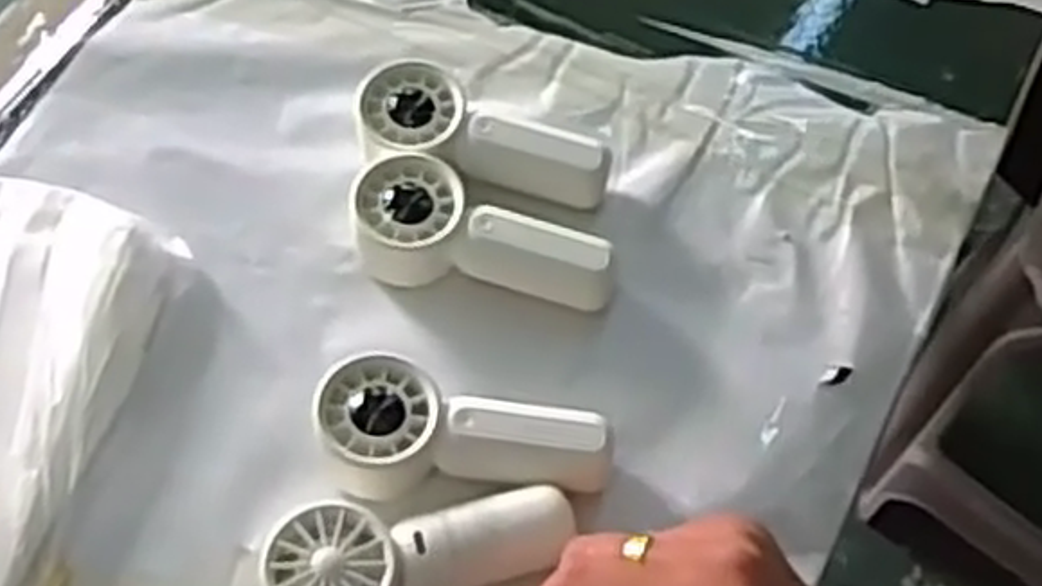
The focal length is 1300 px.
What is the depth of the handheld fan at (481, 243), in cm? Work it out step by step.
Endpoints: (350, 214), (611, 248)
Real size ~ 10.8 cm
Size in pixels = sqrt((611 - 350)**2 + (248 - 214)**2) = 263 px
Depth = focal length * real size / size in pixels = 1300 * 10.8 / 263 = 53.4 cm
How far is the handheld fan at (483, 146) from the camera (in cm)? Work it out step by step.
Endpoints: (357, 99), (609, 167)
Real size ~ 11.3 cm
Size in pixels = sqrt((609 - 357)**2 + (167 - 99)**2) = 261 px
Depth = focal length * real size / size in pixels = 1300 * 11.3 / 261 = 56.3 cm
